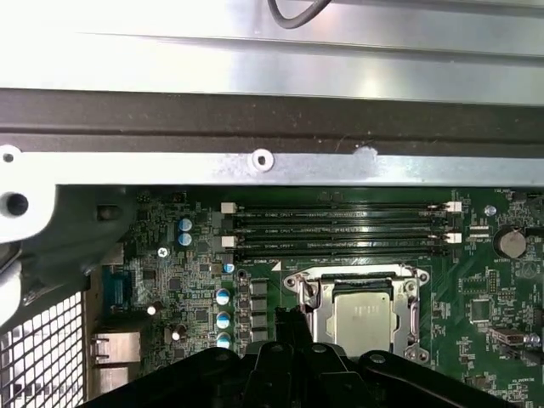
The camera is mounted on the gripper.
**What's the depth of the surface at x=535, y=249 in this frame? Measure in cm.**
Approximately 25.1 cm.

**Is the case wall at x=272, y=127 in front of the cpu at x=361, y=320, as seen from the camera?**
Yep

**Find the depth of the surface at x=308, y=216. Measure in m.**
I'd estimate 0.229 m.

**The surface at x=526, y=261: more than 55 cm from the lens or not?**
Nope

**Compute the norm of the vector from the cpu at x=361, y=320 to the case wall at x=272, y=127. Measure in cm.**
My estimate is 19.0 cm.

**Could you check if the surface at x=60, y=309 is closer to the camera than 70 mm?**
Nope

